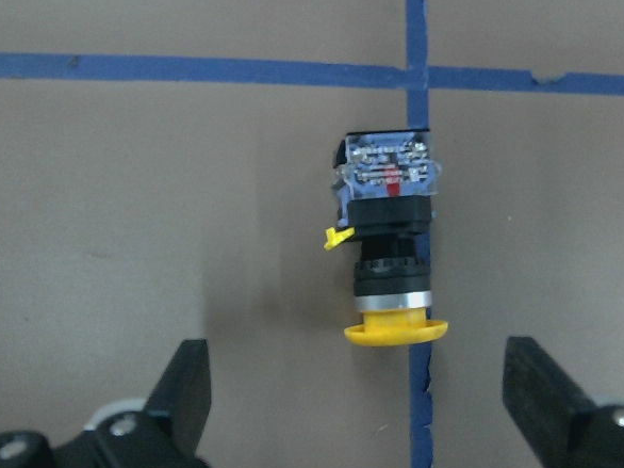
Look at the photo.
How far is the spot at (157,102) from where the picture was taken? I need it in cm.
20.3 cm
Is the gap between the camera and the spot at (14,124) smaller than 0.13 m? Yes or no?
No
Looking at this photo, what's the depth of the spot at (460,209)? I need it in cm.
21.9 cm
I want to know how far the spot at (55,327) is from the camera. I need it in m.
0.194 m
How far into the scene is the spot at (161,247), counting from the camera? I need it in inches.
7.9 in
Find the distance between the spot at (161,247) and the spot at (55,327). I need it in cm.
5.0 cm
